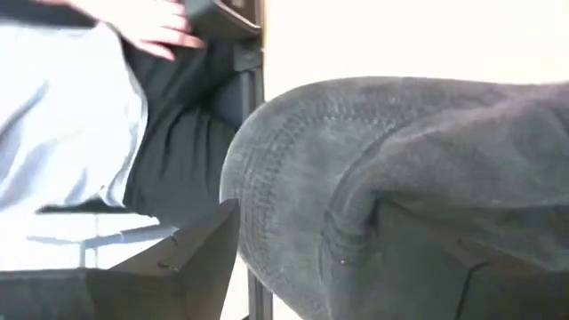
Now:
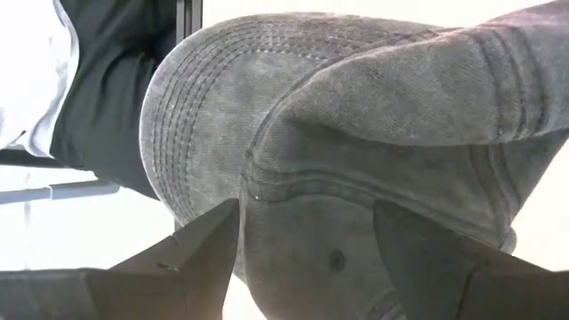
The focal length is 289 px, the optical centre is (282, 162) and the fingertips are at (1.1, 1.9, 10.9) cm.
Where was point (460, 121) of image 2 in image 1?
[545, 185]
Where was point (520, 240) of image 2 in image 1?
out of view
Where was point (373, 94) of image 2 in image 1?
[451, 165]
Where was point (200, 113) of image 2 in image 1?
[277, 177]
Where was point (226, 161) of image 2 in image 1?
[304, 221]
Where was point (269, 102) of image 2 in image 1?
[342, 166]
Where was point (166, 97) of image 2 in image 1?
[244, 163]
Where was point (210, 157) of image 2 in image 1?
[288, 217]
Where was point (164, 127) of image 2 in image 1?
[243, 189]
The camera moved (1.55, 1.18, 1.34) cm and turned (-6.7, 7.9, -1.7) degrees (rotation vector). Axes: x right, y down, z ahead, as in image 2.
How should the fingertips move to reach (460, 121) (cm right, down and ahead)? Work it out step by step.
In image 1: (545, 185)
Lens distortion: small
Corrected for the turn = (545, 185) rotated by (6.7, -7.9, 1.7) degrees = (479, 157)
Shift in y = 157 − 121 = 36 px
Pixels from centre = 157 − 162 = -5 px
Depth = (focal length × move down − pixels from centre × move ahead) / shift = (289 × 1.18 − (-5) × 1.34) / 36 = (341.02 − (-6.7)) / 36 = 347.72 / 36 = 9.7 cm
Right of the camera = (x − centre x) × depth / focal length = (460 − 282) × 9.7 / 289 = 6.0 cm
Down from the camera = (y − centre y) × depth / focal length = (121 − 162) × 9.7 / 289 = -1.4 cm
Offset = (right, down, depth) − fingertips = (6.0, -1.4, 9.7) − (1.1, 1.9, 10.9) = (4.9, -3.3, -1.2) cm
Between the fingers? no
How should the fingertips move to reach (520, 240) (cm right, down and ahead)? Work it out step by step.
In image 1: out of view, so can't triangulate
Depth ≈ 13.0 cm
Right of the camera ≈ 10.9 cm
Down from the camera ≈ 3.6 cm
Offset = (right, down, depth) − fingertips = (10.9, 3.6, 13.0) − (1.1, 1.9, 10.9) = (9.8, 1.7, 2.1) cm
Between the fingers? no
